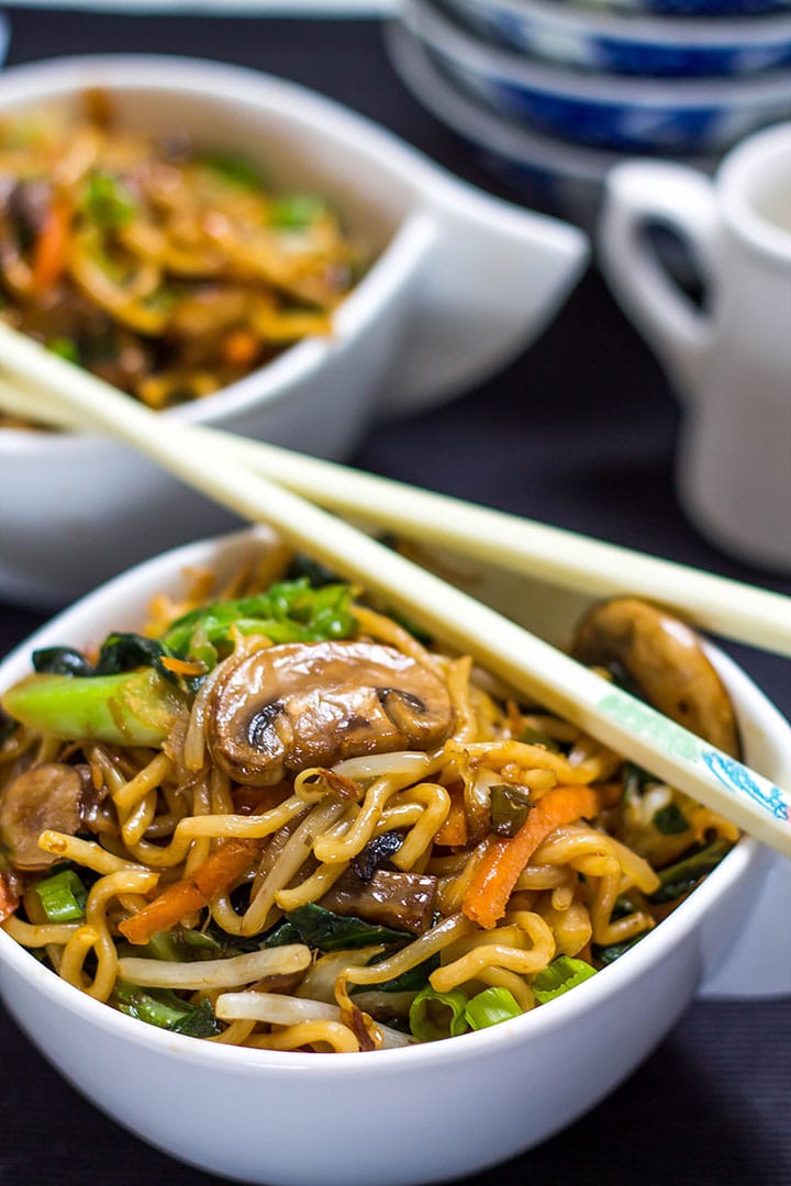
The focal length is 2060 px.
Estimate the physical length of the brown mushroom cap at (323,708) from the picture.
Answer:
Probably 4.0 centimetres.
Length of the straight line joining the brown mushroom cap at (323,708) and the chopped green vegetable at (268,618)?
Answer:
Around 4.1 centimetres.
